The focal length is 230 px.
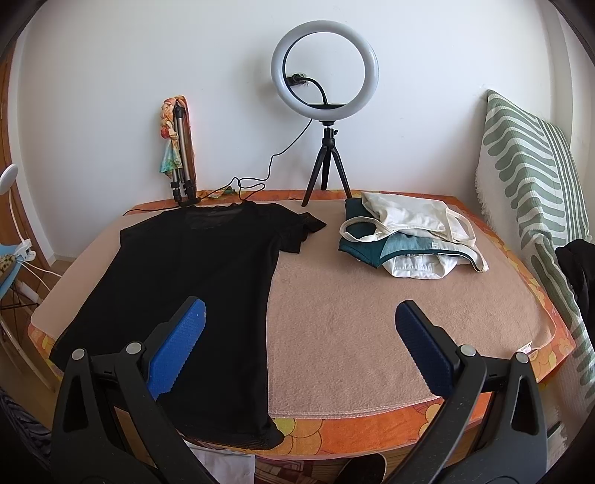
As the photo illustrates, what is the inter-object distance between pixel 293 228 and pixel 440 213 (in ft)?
1.003

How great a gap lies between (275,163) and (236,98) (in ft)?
0.752

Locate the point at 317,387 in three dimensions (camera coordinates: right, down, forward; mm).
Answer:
(21, 164, 208)

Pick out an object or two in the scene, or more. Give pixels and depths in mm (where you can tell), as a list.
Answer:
- striped cushion [532, 175]
- tripod [327, 141]: 531 mm
- scarf [170, 156]: 574 mm

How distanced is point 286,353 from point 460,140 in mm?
764

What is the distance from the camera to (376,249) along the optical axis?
1.145ft

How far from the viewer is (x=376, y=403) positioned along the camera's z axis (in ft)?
0.605

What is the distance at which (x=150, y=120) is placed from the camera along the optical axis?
571mm

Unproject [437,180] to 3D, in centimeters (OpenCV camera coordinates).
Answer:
(45.9, -18.0, 64.4)

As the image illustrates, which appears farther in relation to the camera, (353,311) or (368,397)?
(353,311)

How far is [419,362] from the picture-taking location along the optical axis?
0.073 meters

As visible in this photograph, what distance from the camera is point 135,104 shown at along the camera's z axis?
535mm

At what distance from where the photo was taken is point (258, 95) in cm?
54.7

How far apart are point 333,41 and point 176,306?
69.6 centimetres

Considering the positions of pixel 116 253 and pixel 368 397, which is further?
pixel 116 253

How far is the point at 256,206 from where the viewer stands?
1.902 ft

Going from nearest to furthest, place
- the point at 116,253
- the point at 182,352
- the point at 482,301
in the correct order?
the point at 182,352
the point at 482,301
the point at 116,253

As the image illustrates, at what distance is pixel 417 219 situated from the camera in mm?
372
